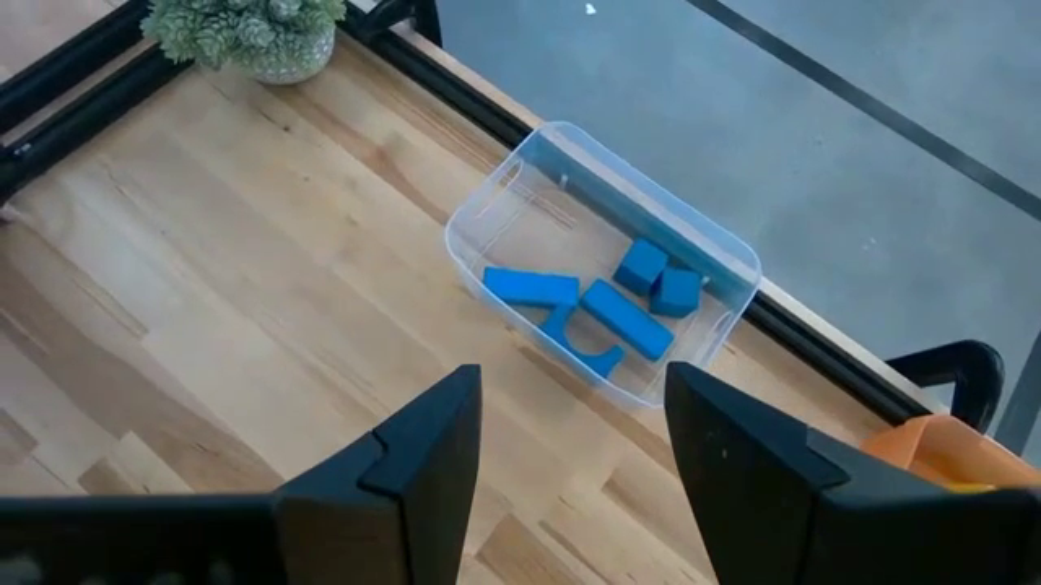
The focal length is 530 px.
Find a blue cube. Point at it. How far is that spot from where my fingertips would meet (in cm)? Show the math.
Where the fingertips would meet: pixel (581, 384), depth ≈ 10.9 cm
Blue cube: pixel (644, 260), depth ≈ 42.2 cm
Forward = object depth - fingertip depth = 42.2 - 10.9 = 31.3 cm
Right of the fingertips ≈ 8.1 cm
Down from the fingertips ≈ -4.5 cm
Straight-line distance = √(forward² + right² + down²) = √(31.3² + 8.1² + (-4.5)²) = 32.6 cm
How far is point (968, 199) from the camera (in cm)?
167.6
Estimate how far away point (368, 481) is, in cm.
6.1
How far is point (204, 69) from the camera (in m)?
0.486
